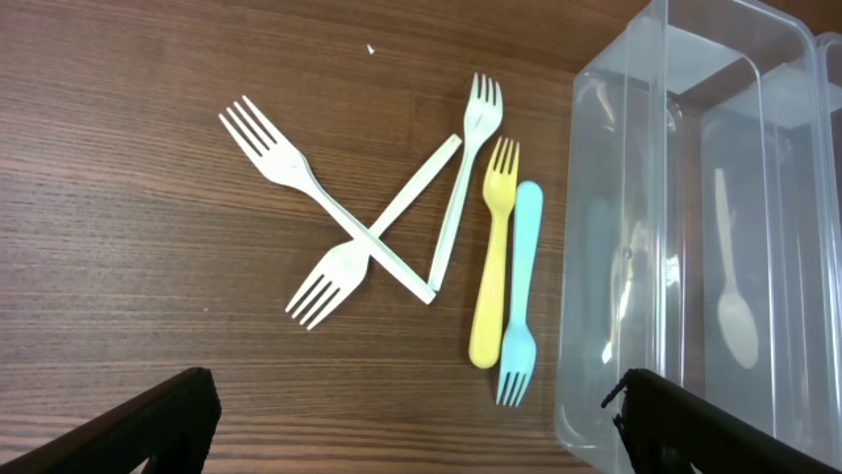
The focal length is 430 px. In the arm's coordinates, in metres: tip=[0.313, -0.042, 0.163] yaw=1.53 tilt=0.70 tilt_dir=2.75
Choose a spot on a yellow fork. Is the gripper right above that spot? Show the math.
Yellow fork: pixel (501, 175)
Going straight down, the gripper lands at: (340, 344)
Offset right in the image ≈ 0.109 m
Offset up in the image ≈ 0.118 m
Image right, in the arm's axes = (cos(yaw), sin(yaw)) = (cos(1.53), sin(1.53)) = (0.041, 0.999)
Image up, in the arm's axes = (-sin(yaw), cos(yaw)) = (-0.999, 0.041)
Move = offset right * image right + offset up * image up = 0.109 * (0.041, 0.999) + 0.118 * (-0.999, 0.041) = (-0.113, 0.114) m
Goal = tip + move = (0.313, -0.042) + (-0.113, 0.114) = (0.200, 0.072) m
Length of the move = sqrt((-0.113)^2 + 0.114^2) = 0.161 m
Lined up (within 0.02 m)? 0.161 >= 0.02, so no
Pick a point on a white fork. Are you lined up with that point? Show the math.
White fork: pixel (276, 157)
Going straight down, the gripper lands at: (340, 344)
Offset right in the image ≈ -0.045 m
Offset up in the image ≈ 0.114 m
Image right, in the arm's axes = (cos(yaw), sin(yaw)) = (cos(1.53), sin(1.53)) = (0.041, 0.999)
Image up, in the arm's axes = (-sin(yaw), cos(yaw)) = (-0.999, 0.041)
Move = offset right * image right + offset up * image up = -0.045 * (0.041, 0.999) + 0.114 * (-0.999, 0.041) = (-0.116, -0.040) m
Goal = tip + move = (0.313, -0.042) + (-0.116, -0.040) = (0.197, -0.082) m
Length of the move = sqrt((-0.116)^2 + (-0.040)^2) = 0.123 m
Lined up (within 0.02 m)? 0.123 >= 0.02, so no
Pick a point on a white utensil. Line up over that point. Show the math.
White utensil: pixel (334, 278)
Going straight down, the gripper lands at: (340, 344)
Offset right in the image ≈ -0.006 m
Offset up in the image ≈ 0.039 m
Image right, in the arm's axes = (cos(yaw), sin(yaw)) = (cos(1.53), sin(1.53)) = (0.041, 0.999)
Image up, in the arm's axes = (-sin(yaw), cos(yaw)) = (-0.999, 0.041)
Move = offset right * image right + offset up * image up = -0.006 * (0.041, 0.999) + 0.039 * (-0.999, 0.041) = (-0.039, -0.004) m
Goal = tip + move = (0.313, -0.042) + (-0.039, -0.004) = (0.274, -0.046) m
Length of the move = sqrt((-0.039)^2 + (-0.004)^2) = 0.039 m
Lined up before the move (within 0.02 m)? 0.039 >= 0.02, so no
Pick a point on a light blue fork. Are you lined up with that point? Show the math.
Light blue fork: pixel (519, 341)
Going straight down, the gripper lands at: (340, 344)
Offset right in the image ≈ 0.118 m
Offset up in the image ≈ 0.002 m
Image right, in the arm's axes = (cos(yaw), sin(yaw)) = (cos(1.53), sin(1.53)) = (0.041, 0.999)
Image up, in the arm's axes = (-sin(yaw), cos(yaw)) = (-0.999, 0.041)
Move = offset right * image right + offset up * image up = 0.118 * (0.041, 0.999) + 0.002 * (-0.999, 0.041) = (0.003, 0.118) m
Goal = tip + move = (0.313, -0.042) + (0.003, 0.118) = (0.316, 0.076) m
Length of the move = sqrt(0.003^2 + 0.118^2) = 0.118 m
Lined up (within 0.02 m)? 0.118 >= 0.02, so no
